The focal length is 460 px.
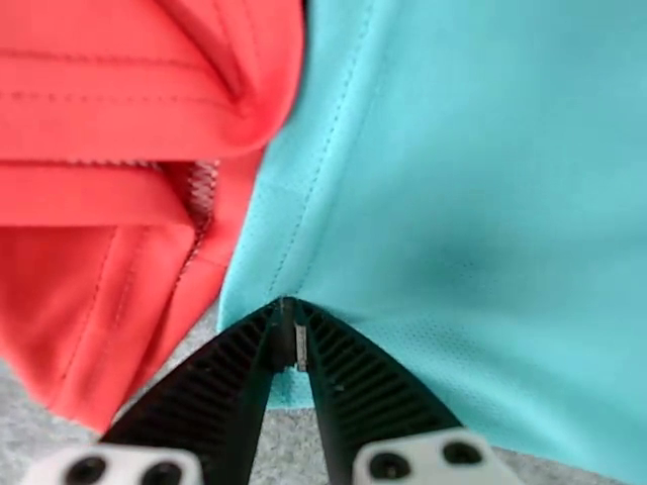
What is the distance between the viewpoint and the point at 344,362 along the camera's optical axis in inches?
3.87

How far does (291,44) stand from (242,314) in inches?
2.74

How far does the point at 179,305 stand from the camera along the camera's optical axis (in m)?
0.12

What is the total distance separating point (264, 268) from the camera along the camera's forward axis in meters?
0.12

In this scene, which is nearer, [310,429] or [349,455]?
[349,455]

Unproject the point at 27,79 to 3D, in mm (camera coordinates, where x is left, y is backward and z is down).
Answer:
(48, -78, -27)

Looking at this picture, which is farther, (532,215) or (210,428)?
(532,215)

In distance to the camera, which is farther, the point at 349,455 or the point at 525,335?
the point at 525,335

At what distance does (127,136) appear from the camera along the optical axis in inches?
3.28

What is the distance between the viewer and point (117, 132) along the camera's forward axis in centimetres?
8.3

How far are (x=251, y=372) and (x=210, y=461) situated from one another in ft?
0.07

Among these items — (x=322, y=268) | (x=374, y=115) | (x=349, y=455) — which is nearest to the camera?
(x=349, y=455)

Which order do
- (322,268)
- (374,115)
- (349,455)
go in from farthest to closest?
(322,268) > (374,115) > (349,455)

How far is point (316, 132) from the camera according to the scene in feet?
0.32

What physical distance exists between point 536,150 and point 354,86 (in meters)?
0.04

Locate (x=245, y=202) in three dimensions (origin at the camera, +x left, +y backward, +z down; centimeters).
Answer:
(1.5, -10.4, -0.8)

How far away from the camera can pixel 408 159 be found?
105mm

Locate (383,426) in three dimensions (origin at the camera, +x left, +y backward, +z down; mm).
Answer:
(-13, -82, 34)

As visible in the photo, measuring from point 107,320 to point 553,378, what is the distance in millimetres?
118

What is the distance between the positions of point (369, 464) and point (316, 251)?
0.183 ft

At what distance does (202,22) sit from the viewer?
84mm

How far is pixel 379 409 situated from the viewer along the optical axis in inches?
3.36

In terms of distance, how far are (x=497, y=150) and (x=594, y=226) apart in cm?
3.2
